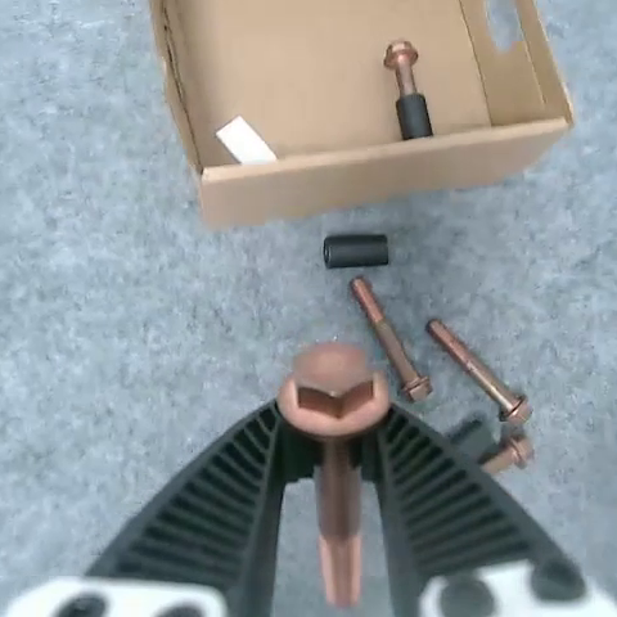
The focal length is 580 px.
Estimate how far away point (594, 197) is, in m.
0.375
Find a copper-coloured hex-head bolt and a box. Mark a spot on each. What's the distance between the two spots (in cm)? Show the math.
Copper-coloured hex-head bolt: pixel (400, 57), depth ≈ 34.6 cm
Box: pixel (295, 67), depth ≈ 34.7 cm
Gap across the image ≈ 6.3 cm
Depth gap = 34.7 - 34.6 = 0.1 cm
Straight-line distance = √(gap across the image² + depth gap²) = √(6.3² + 0.1²) = 6.3 cm
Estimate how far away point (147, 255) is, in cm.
31.0
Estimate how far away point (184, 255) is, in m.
0.314
